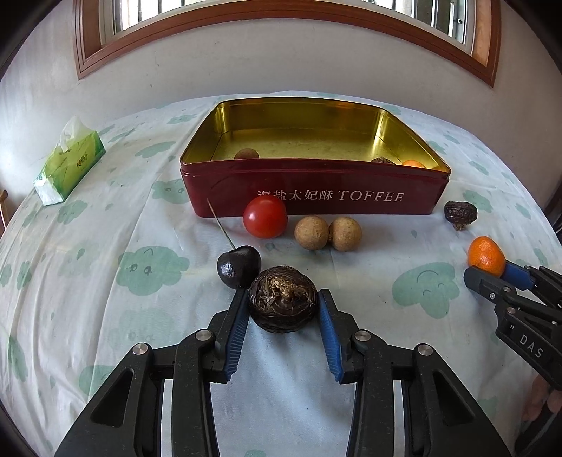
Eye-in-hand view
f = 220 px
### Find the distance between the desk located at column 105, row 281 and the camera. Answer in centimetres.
About 12.9 cm

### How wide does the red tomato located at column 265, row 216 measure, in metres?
About 0.030 m

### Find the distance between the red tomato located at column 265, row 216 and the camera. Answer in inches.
About 5.6 in

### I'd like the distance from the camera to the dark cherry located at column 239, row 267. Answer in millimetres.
About 119 mm

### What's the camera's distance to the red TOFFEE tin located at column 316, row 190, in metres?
About 0.155 m

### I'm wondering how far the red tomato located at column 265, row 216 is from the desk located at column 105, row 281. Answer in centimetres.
About 14.1 cm

